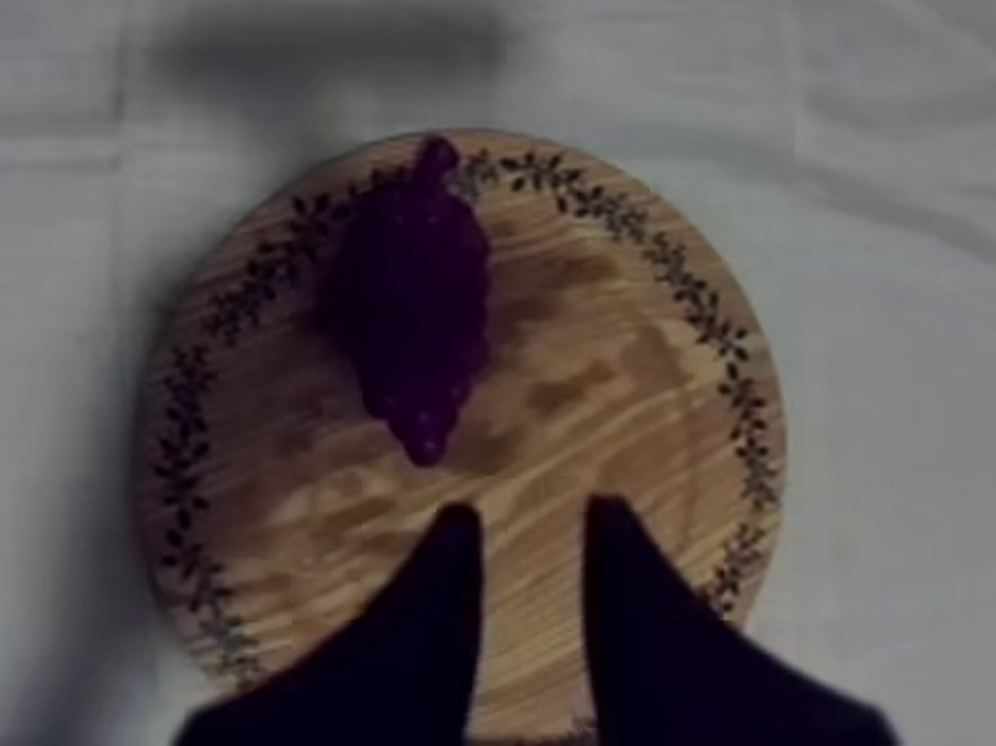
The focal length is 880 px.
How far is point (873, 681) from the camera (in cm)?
46.4
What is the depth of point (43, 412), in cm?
32.1
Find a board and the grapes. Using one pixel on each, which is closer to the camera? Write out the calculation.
Board: at (621, 419), depth ~ 40.7 cm
Grapes: at (414, 317), depth ~ 32.8 cm
Comparison: 32.8 < 40.7
Closer: grapes
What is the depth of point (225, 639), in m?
0.338
